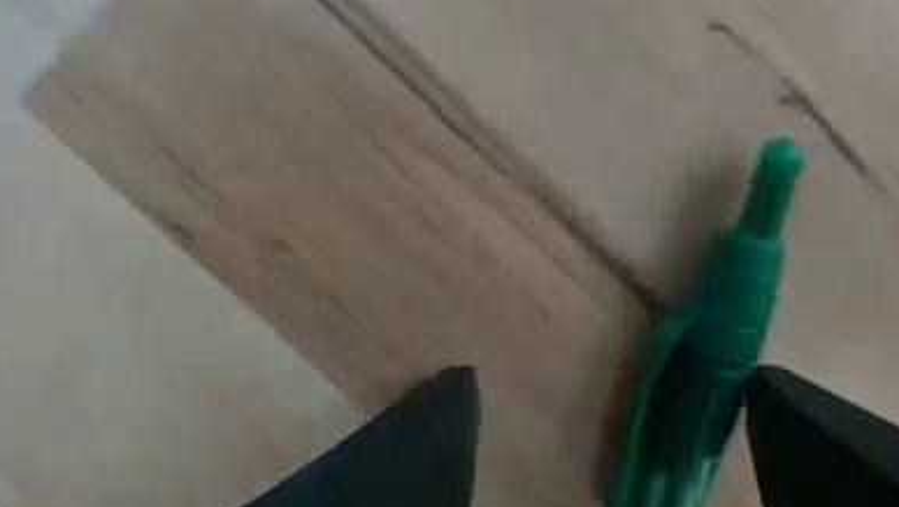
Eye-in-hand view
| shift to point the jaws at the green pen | right: 11mm and up: 8mm |
